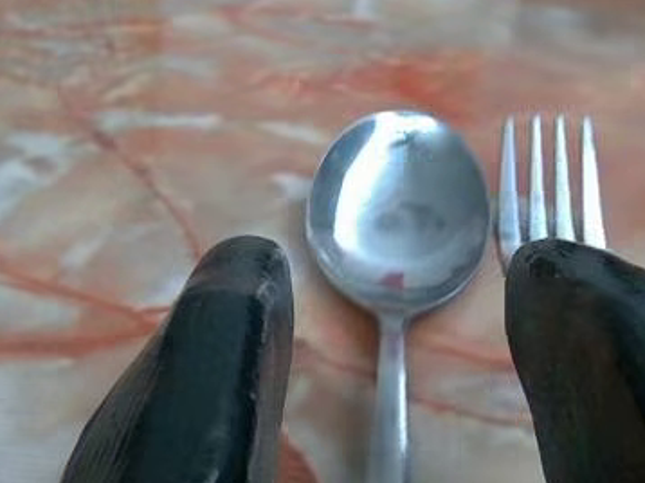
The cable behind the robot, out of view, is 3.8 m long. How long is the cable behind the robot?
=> The cable behind the robot is 3.8 m long.
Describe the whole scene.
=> Shiny metal cutlery lies on a surface with a marbled pattern of orange, red, white and beige. Two dark gripper fingers reach in from the bottom of the view, one on either side of a spoon, with the right one partly covering a fork.
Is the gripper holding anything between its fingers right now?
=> No, nothing is gripped.
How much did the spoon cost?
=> Can't tell from the photo.
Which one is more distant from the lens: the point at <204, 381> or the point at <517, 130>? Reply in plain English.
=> The point at <517, 130>, by depth.
